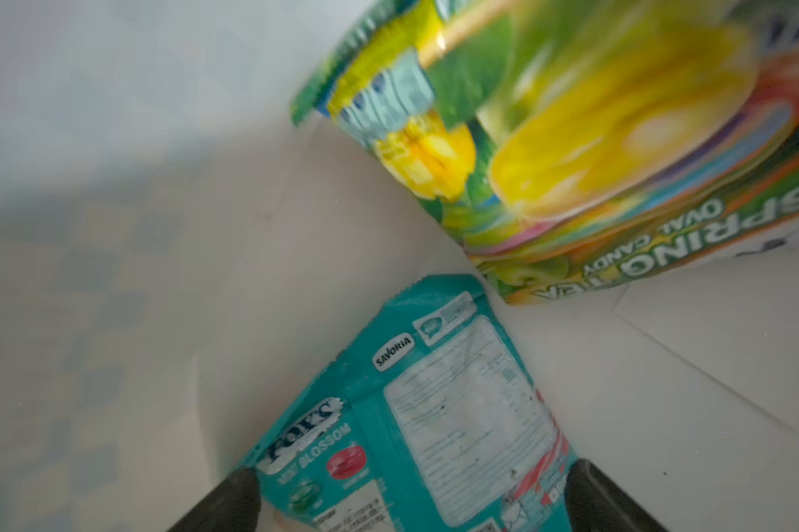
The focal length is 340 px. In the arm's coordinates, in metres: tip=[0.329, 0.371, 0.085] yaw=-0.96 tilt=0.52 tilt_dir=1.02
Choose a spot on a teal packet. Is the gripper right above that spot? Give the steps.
Teal packet: pixel (417, 455)
Spot straight below the gripper: (441, 421)
Error right in the image ~ -0.009 m
Error up in the image ~ -0.013 m
Image right, in the arm's axes = (cos(yaw), sin(yaw)) = (cos(-0.96), sin(-0.96)) = (0.574, -0.819)
Image up, in the arm's axes = (-sin(yaw), cos(yaw)) = (0.819, 0.574)
Move = error right * image right + error up * image up = -0.009 * (0.574, -0.819) + (-0.013) * (0.819, 0.574) = (-0.016, 0.000) m
New position = tip + move = (0.329, 0.371) + (-0.016, 0.000) = (0.313, 0.371) m
Length of the move = sqrt((-0.016)**2 + 0.000**2) = 0.016 m
Lined up (within 0.02 m)? 0.016 < 0.02, so yes
